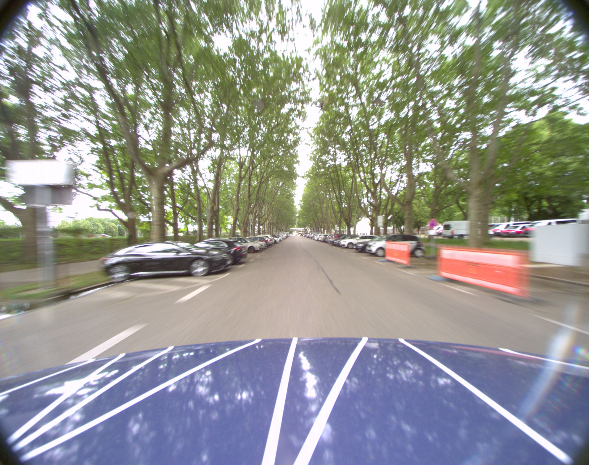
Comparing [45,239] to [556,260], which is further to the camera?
[45,239]

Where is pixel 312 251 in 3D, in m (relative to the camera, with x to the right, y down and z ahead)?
(1.48, 1.50, 18.11)

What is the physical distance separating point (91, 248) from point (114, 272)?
15.6m

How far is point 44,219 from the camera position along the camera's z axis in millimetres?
12168

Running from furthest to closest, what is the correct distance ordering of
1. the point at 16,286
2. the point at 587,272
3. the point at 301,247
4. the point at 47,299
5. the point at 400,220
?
1. the point at 400,220
2. the point at 301,247
3. the point at 16,286
4. the point at 587,272
5. the point at 47,299

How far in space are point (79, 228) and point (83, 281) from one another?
10413 millimetres

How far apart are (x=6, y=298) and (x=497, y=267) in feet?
44.0

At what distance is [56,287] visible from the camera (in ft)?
24.7

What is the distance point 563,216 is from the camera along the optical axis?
97.0 feet

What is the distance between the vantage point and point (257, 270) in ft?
31.8

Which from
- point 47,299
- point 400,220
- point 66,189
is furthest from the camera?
point 400,220

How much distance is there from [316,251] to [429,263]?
29.6 ft

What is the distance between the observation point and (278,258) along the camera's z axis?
1398cm

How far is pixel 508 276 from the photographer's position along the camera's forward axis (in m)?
4.63

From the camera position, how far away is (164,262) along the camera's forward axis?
7.97 meters

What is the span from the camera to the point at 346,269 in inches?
365

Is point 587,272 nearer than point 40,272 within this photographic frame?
Yes

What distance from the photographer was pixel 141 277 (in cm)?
805

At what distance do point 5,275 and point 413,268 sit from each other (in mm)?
18519

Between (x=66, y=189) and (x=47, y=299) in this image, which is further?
(x=66, y=189)

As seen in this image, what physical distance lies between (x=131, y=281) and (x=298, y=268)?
23.2ft

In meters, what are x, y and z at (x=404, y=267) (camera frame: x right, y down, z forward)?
(5.07, 1.53, 9.60)

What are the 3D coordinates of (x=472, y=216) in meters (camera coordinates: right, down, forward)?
(10.24, -1.09, 12.02)
